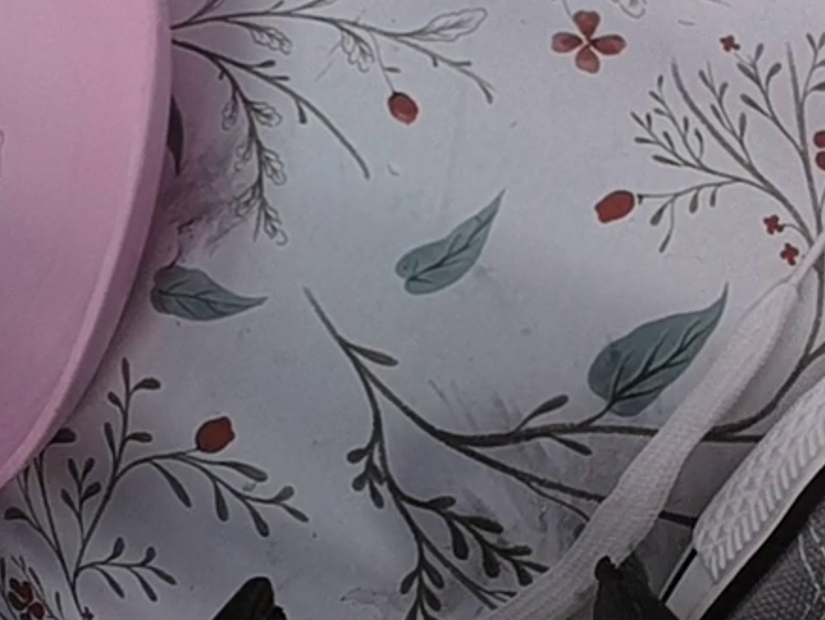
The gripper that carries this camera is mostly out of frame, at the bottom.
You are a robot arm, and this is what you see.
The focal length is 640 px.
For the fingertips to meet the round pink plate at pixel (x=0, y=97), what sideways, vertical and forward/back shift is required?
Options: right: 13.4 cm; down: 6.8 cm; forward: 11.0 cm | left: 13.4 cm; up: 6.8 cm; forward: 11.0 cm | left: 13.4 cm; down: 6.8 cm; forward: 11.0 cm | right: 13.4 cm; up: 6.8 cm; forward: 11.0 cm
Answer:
left: 13.4 cm; up: 6.8 cm; forward: 11.0 cm
